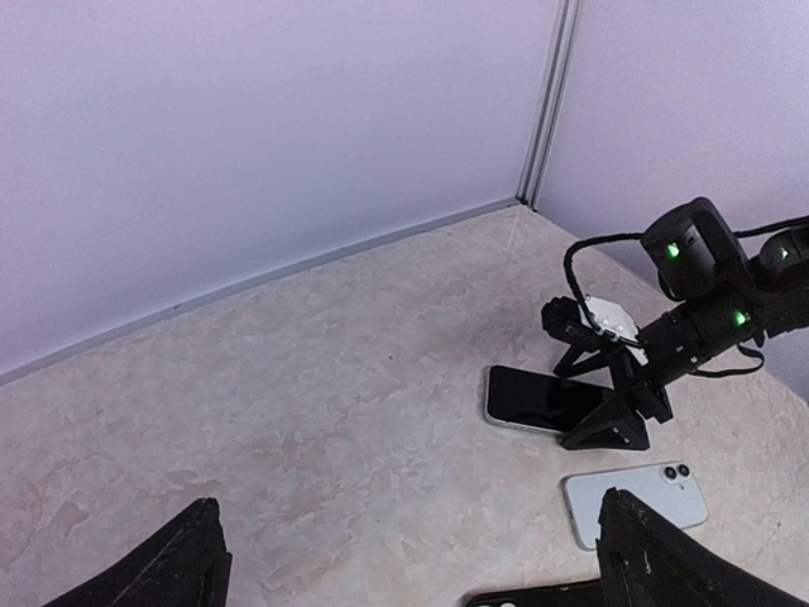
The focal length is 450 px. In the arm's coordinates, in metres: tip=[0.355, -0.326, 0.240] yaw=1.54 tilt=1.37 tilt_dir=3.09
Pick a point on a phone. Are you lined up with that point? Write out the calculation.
Phone: at (523, 398)
Where the gripper would land if it went straight down: below the picture
Error right in the picture ≈ 0.140 m
Error up in the picture ≈ 0.229 m
Picture right, in the arm's axes = (cos(yaw), sin(yaw)) = (cos(1.54), sin(1.54)) = (0.031, 1.000)
Picture up, in the arm's axes = (-sin(yaw), cos(yaw)) = (-1.000, 0.031)
Move = error right × picture right + error up × picture up = 0.140 × (0.031, 1.000) + 0.229 × (-1.000, 0.031) = (-0.225, 0.147) m
Target = tip + move = (0.355, -0.326) + (-0.225, 0.147) = (0.130, -0.179) m
Distance to move = √((-0.225)² + 0.147²) = 0.269 m
Lined up (within 0.02 m)? 0.269 ≥ 0.02, so no
